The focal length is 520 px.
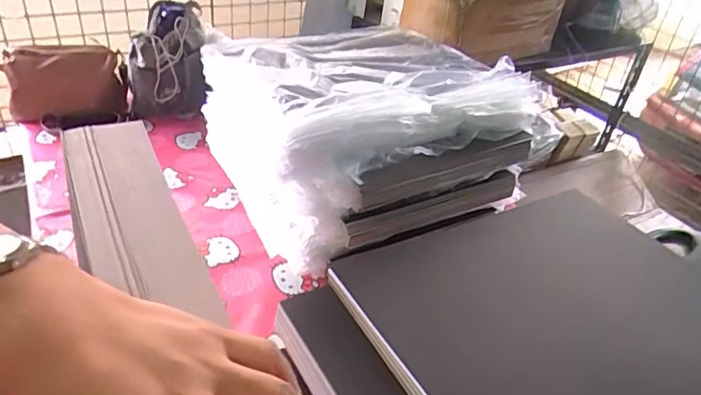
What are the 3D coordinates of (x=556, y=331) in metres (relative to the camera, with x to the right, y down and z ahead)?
(0.302, 0.196, 0.760)

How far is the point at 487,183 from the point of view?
96.0cm

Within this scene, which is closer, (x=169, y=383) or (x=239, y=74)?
(x=169, y=383)

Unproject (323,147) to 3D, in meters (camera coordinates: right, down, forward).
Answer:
(-0.040, -0.075, 0.770)

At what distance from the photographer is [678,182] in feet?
5.72

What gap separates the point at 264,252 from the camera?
2.985 ft

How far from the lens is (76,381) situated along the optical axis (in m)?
0.20

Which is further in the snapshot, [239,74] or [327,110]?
[239,74]

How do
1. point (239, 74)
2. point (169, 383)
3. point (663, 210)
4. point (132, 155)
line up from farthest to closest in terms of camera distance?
point (663, 210), point (239, 74), point (132, 155), point (169, 383)

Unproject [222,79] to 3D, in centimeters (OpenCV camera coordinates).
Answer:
(-25.6, -23.7, 104.4)

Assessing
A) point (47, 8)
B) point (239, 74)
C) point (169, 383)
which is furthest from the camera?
point (47, 8)

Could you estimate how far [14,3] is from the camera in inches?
45.37

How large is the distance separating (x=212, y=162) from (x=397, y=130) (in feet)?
1.51

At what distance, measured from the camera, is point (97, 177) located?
15.00 inches

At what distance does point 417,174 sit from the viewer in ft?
2.75

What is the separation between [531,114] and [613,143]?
149.4 centimetres

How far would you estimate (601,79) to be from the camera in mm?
1976

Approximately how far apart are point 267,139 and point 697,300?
0.67m

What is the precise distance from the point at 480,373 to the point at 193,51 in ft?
3.06

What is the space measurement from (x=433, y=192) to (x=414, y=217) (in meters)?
0.06

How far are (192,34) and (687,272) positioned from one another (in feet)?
3.61

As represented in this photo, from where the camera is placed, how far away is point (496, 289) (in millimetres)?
810

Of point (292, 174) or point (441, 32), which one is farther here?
point (441, 32)
